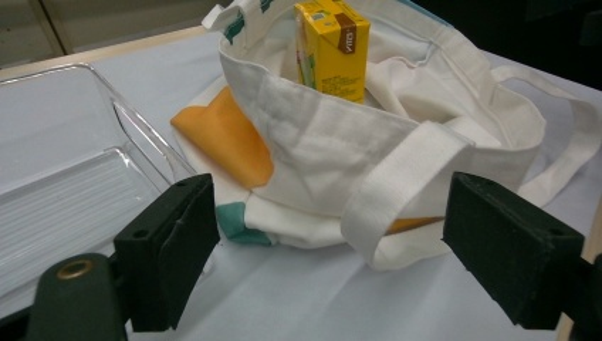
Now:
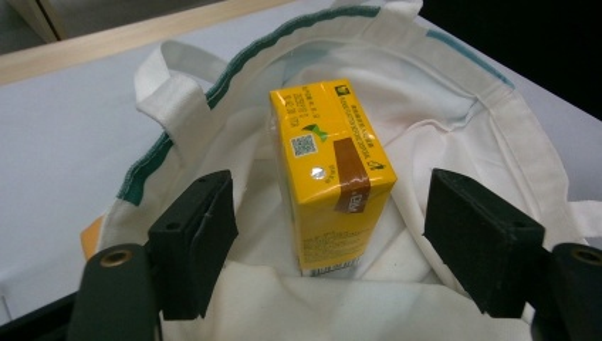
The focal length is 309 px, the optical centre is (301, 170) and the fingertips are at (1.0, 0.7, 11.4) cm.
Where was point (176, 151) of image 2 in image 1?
[245, 30]
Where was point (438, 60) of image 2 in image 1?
[399, 16]
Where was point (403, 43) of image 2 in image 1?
[373, 5]
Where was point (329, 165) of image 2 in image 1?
[333, 21]
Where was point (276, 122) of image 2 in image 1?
[300, 15]
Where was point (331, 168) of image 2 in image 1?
[334, 22]
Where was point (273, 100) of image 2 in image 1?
[297, 8]
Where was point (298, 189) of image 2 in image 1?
[317, 29]
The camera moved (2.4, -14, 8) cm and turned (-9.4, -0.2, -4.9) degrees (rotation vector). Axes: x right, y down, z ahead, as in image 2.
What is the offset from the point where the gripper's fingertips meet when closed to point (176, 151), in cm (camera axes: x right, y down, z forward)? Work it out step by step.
Match in image 1: (245, 30)
Lens distortion: small
Without the rotation = (245, 30) rotated by (9.4, 0.2, 4.9) degrees = (256, -41)
Shift in y = -41 - 151 = -192 px
Pixels from centre = -41 - 170 = -211 px
Depth = (focal length × move down - pixels from centre × move ahead) / shift = (309 × (-14) - (-211) × 8) / (-192) = (-4326 - (-1688)) / (-192) = -2638 / (-192) = 13.7 cm
Right of the camera = (x - centre x) × depth / focal length = (176 - 301) × 13.7 / 309 = -5.5 cm
Down from the camera = (y - centre y) × depth / focal length = (151 - 170) × 13.7 / 309 = -0.8 cm
From the fingertips = (right, down, depth) - fingertips = (-5.5, -0.8, 13.7) - (1.0, 0.7, 11.4) = (-6.5, -1.5, 2.3) cm
If I closed now, would that point be between the fingertips? no
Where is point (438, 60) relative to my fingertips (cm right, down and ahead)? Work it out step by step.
Match in image 1: (399, 16)
Lens distortion: small
Without the rotation = (399, 16) rotated by (9.4, 0.2, 4.9) degrees = (427, -43)
Shift in y = -43 - 60 = -103 px
Pixels from centre = -43 - 170 = -213 px
Depth = (focal length × move down - pixels from centre × move ahead) / shift = (309 × (-14) - (-213) × 8) / (-103) = (-4326 - (-1704)) / (-103) = -2622 / (-103) = 25.5 cm
Right of the camera ≈ 11.4 cm
Down from the camera ≈ -9.2 cm
From the fingertips = (right, down, depth) - fingertips = (11.4, -9.2, 25.5) - (1.0, 0.7, 11.4) = (10.4, -9.9, 14.1) cm
If I closed now, would that point be between the fingertips? no
